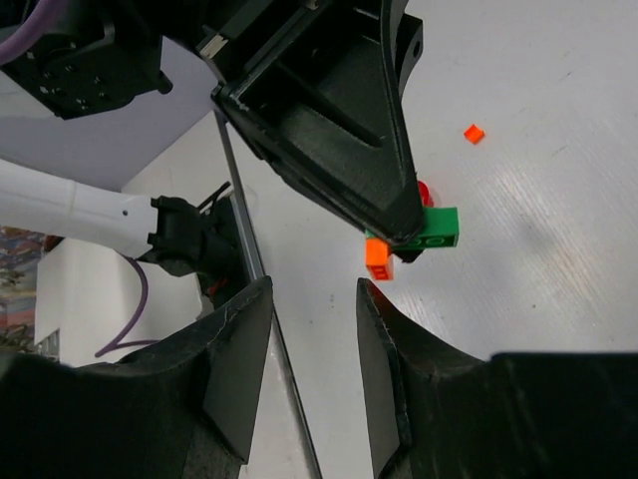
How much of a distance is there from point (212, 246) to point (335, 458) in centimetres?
30.4

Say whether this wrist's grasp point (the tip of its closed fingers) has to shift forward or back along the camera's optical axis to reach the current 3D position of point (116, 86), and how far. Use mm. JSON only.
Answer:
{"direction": "forward", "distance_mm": 67}

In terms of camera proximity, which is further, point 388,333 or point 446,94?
point 446,94

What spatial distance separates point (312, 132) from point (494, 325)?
1.034ft

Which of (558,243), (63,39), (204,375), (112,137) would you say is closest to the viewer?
(204,375)

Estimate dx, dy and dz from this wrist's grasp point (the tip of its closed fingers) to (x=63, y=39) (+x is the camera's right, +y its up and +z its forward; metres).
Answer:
(-0.124, 0.115, 0.041)

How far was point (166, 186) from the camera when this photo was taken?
0.73m

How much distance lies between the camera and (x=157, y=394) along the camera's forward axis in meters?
0.05

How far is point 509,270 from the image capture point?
38.8 cm

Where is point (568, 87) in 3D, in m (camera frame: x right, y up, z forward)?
(0.254, 0.158, 0.407)

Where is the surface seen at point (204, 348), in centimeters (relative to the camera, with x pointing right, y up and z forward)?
(-2.5, -2.3, 8.0)

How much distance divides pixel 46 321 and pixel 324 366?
2.319 ft

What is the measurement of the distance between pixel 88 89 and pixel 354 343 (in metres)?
0.35

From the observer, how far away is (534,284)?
37.3 cm

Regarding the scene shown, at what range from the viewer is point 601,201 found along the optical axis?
363mm

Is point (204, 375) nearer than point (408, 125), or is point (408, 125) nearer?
point (204, 375)

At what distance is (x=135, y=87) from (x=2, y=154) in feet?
2.09

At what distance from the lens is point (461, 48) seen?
19.26 inches

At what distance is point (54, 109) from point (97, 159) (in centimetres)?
57.8

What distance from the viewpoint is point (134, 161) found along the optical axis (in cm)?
76.5

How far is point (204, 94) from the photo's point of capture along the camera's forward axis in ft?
2.26

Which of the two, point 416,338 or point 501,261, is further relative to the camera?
point 501,261

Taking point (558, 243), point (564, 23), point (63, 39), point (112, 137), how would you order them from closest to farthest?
point (63, 39)
point (558, 243)
point (564, 23)
point (112, 137)

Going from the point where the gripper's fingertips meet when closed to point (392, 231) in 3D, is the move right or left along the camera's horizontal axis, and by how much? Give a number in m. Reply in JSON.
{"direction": "right", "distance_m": 0.027}

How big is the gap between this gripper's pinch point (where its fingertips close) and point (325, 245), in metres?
0.36

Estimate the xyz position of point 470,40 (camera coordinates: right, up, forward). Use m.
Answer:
(0.179, 0.246, 0.485)

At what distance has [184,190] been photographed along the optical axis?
69.8 cm
